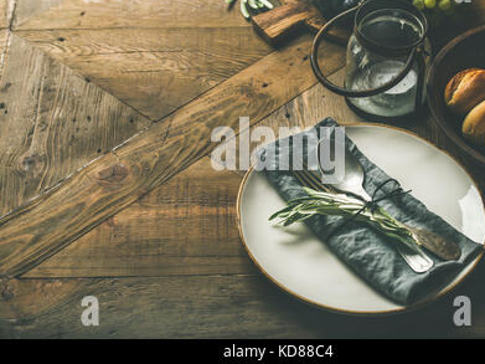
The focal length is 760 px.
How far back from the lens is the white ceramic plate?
0.824 m

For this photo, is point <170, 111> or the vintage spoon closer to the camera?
the vintage spoon

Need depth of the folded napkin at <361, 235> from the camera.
0.828 m

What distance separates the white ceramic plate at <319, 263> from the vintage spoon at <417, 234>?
0.111 m

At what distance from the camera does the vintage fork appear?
0.817 m

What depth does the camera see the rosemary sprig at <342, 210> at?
0.841 m

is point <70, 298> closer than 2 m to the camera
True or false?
true

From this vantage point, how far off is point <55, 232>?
0.889 m

